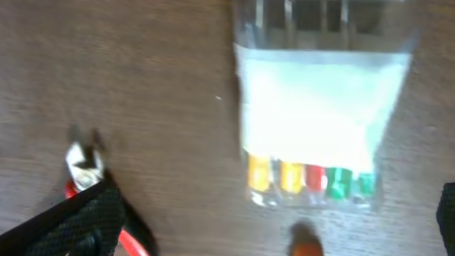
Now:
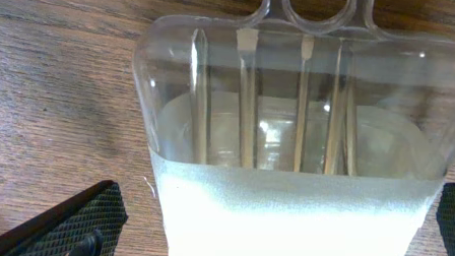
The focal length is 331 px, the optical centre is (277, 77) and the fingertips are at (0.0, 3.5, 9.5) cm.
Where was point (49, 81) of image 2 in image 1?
[162, 29]
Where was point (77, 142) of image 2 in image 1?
[175, 72]
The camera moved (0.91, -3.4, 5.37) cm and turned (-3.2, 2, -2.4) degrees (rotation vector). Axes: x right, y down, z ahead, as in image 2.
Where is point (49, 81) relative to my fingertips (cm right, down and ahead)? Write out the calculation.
Same point in image 1: (162, 29)
Lens distortion: small
Without the rotation = (162, 29) rotated by (3.2, -2, 2.4) degrees = (150, 4)
Disparity in x = 150 − 49 = 101 px
Pixels from centre = 150 − 277 = -127 px
Depth = (focal length × move right − pixels from centre × move ahead) / disparity = (331 × 0.91 − (-127) × 5.37) / 101 = (301.21 − (-681.99)) / 101 = 983.2 / 101 = 9.7 cm
Right of the camera = (x − centre x) × depth / focal length = (49 − 277) × 9.7 / 331 = -6.7 cm
Down from the camera = (y − centre y) × depth / focal length = (81 − 77) × 9.7 / 331 = 0.1 cm
Offset = (right, down, depth) − fingertips = (-6.7, 0.1, 9.7) − (0.0, 3.5, 9.5) = (-6.7, -3.4, 0.2) cm
Between the fingers? no
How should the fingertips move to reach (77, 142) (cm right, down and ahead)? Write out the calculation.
Same point in image 1: (175, 72)
Lens distortion: small
Without the rotation = (175, 72) rotated by (3.2, -2, 2.4) degrees = (163, 49)
Disparity in y = 49 − 142 = -93 px
Pixels from centre = 49 − 77 = -28 px
Depth = (focal length × move down − pixels from centre × move ahead) / disparity = (331 × (-3.4) − (-28) × 5.37) / (-93) = (-1125.4 − (-150.36)) / (-93) = -975.04 / (-93) = 10.5 cm
Right of the camera = (x − centre x) × depth / focal length = (77 − 277) × 10.5 / 331 = -6.3 cm
Down from the camera = (y − centre y) × depth / focal length = (142 − 77) × 10.5 / 331 = 2.1 cm
Offset = (right, down, depth) − fingertips = (-6.3, 2.1, 10.5) − (0.0, 3.5, 9.5) = (-6.3, -1.4, 1.0) cm
Between the fingers? no
